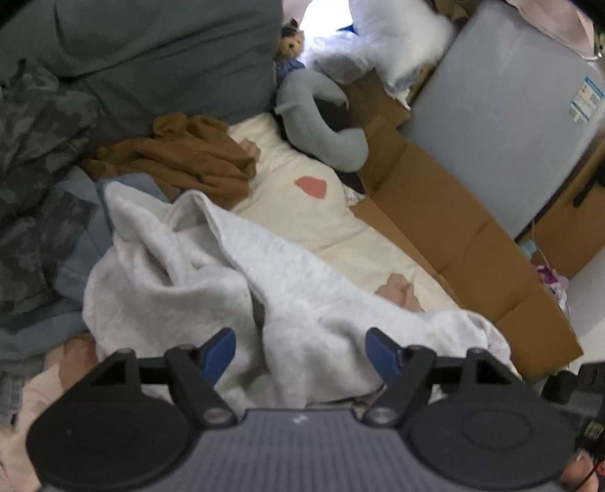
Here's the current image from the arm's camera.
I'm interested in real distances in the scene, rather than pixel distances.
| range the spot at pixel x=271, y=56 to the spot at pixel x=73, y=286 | 61 centimetres. |
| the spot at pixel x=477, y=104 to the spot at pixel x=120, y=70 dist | 80 centimetres. |
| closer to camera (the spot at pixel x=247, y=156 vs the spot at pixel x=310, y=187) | The spot at pixel x=247, y=156. |
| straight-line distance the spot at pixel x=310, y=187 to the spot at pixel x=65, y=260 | 46 centimetres. |
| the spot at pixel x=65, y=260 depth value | 24 centimetres. |
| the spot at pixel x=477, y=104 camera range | 53 centimetres. |
